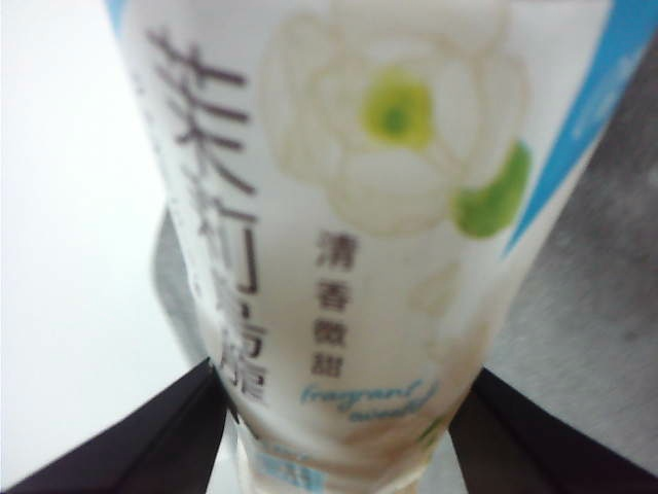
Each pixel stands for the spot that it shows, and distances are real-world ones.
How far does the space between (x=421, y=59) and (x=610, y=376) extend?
0.27m

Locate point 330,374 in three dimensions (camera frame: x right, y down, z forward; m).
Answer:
(-0.001, 0.019, 0.069)

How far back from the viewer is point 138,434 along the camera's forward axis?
8.2 cm

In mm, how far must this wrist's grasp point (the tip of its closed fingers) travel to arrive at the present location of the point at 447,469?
255

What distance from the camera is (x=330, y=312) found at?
0.204 ft

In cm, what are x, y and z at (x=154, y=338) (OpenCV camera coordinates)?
(-30.5, 15.1, 78.4)

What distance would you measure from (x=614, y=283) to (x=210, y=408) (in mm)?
232

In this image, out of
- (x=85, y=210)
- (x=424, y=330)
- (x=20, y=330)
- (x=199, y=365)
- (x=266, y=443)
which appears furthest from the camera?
(x=20, y=330)

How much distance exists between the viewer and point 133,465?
0.07 m

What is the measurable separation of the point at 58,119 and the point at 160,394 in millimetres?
499

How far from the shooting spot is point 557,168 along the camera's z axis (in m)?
0.06

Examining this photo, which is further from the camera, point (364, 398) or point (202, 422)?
point (202, 422)

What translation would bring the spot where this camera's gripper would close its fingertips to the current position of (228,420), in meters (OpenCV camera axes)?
(-0.032, 0.020, 0.011)

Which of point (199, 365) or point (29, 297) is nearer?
point (199, 365)

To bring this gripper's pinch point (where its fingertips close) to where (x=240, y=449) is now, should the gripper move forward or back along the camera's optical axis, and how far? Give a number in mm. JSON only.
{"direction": "back", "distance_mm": 23}

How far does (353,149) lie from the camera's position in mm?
49

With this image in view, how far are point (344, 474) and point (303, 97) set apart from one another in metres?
0.07

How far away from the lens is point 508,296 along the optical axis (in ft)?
0.34

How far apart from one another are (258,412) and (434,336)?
0.117ft

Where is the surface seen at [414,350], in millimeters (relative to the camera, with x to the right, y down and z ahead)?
(11, 15, 67)

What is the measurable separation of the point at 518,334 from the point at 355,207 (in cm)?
27.0

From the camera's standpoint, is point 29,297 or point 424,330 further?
point 29,297

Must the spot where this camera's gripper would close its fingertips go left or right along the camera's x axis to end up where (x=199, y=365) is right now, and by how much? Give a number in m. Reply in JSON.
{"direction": "left", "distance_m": 0.033}

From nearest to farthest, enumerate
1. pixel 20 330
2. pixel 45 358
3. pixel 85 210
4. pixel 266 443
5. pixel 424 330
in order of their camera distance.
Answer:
1. pixel 424 330
2. pixel 266 443
3. pixel 85 210
4. pixel 20 330
5. pixel 45 358

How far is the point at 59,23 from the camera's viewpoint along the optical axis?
17.00 inches

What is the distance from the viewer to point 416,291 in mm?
60

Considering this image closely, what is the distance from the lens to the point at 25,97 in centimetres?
45.6
